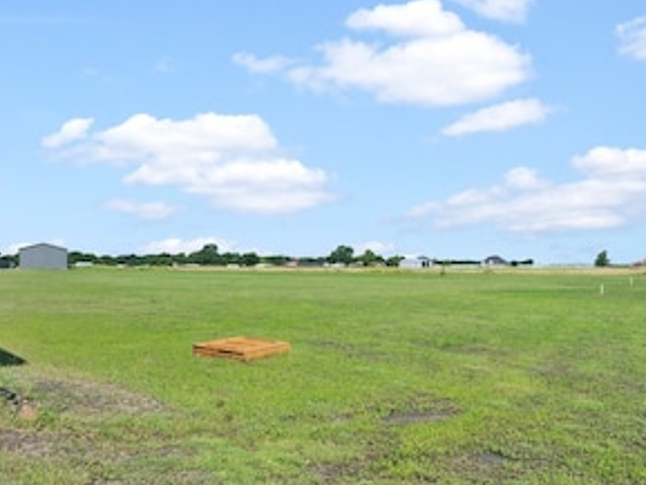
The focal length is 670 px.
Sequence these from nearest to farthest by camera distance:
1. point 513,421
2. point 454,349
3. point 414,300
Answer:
point 513,421
point 454,349
point 414,300

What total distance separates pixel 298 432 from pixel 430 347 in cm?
585

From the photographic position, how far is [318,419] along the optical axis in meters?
6.05

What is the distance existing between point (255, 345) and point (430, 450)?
14.9 feet

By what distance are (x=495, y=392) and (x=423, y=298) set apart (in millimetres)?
16532

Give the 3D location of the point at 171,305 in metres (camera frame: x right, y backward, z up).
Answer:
(-4.53, -19.20, -1.88)

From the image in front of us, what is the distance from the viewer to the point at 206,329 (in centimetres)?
1282

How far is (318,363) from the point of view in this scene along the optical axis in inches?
362

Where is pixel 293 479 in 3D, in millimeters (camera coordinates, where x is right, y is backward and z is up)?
(-207, -4357, -1569)

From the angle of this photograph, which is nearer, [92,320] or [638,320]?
[92,320]

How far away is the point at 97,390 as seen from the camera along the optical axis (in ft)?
22.5

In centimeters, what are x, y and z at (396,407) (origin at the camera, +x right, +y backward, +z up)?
(69, -665, -164)

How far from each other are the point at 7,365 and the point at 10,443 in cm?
361

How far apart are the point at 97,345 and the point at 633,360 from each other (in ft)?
26.1

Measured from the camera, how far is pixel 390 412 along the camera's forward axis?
21.2ft

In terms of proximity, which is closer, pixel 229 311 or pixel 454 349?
pixel 454 349

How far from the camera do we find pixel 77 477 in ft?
13.6

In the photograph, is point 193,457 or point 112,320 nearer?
point 193,457

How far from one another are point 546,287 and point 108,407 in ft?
106

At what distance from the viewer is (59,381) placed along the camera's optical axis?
23.8 feet

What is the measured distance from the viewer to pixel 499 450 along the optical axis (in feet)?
17.5

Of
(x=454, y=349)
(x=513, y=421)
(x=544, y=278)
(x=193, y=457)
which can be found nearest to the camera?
(x=193, y=457)

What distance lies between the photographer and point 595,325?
15.3 metres
